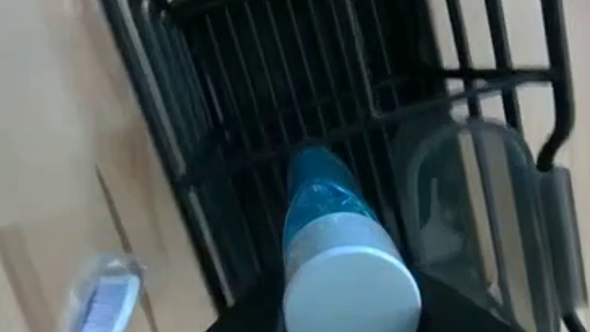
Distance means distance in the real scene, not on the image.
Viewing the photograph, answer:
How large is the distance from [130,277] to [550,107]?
170mm

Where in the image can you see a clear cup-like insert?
[474, 203]

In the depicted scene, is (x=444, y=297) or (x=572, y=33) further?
(x=572, y=33)

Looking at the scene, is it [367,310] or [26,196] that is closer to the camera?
[367,310]

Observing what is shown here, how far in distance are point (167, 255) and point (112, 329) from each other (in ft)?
0.119

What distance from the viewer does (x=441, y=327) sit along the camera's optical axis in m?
0.077

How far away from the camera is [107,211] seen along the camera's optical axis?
0.189 m

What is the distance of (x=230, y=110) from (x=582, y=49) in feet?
0.433

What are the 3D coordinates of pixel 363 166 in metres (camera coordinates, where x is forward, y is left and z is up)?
(0.194, -0.025, 0.000)

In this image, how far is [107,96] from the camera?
0.600 ft

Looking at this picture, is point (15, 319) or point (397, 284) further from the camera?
point (15, 319)

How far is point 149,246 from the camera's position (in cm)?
19.3

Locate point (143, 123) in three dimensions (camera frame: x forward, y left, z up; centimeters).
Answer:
(18.6, 5.3, 1.4)

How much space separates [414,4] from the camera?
18.8 cm

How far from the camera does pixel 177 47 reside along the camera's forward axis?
0.179 meters

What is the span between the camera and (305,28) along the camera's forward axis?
0.186 m

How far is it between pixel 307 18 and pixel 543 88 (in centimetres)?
9.2

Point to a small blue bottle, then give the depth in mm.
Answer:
(336, 250), 82 mm

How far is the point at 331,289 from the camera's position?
0.082 meters
